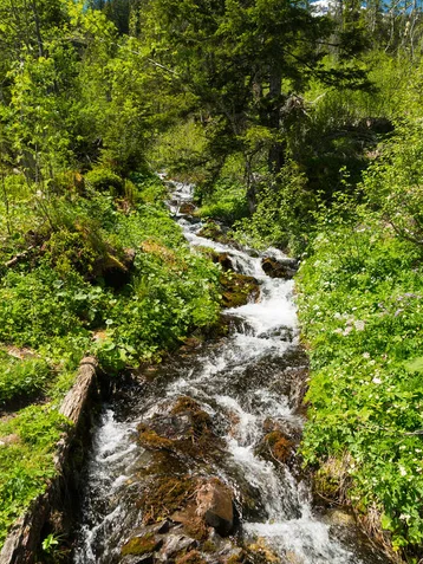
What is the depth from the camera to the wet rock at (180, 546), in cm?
410.5
